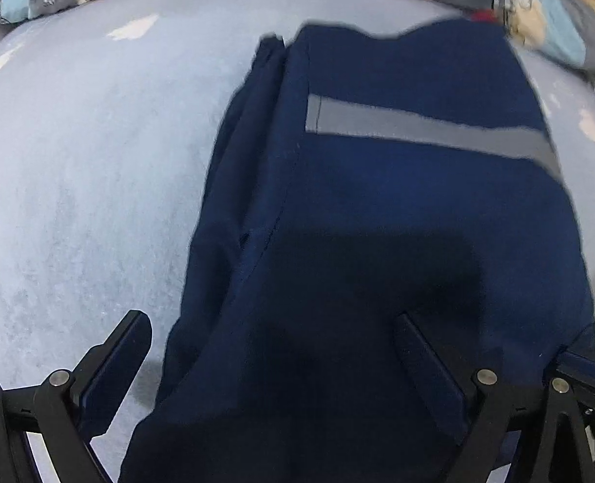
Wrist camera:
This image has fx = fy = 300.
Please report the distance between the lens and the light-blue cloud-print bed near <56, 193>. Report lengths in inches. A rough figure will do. I'd estimate 7 in.
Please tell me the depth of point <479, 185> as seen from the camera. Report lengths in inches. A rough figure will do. Depth: 5 in.
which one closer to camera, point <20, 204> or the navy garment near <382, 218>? The navy garment near <382, 218> is closest.
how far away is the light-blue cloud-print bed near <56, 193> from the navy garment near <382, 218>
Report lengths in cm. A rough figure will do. That's roughly 22 cm.
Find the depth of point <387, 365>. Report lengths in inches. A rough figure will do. Somewhere near 4 in.
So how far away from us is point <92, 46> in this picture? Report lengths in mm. Roughly 265 mm from the viewpoint.
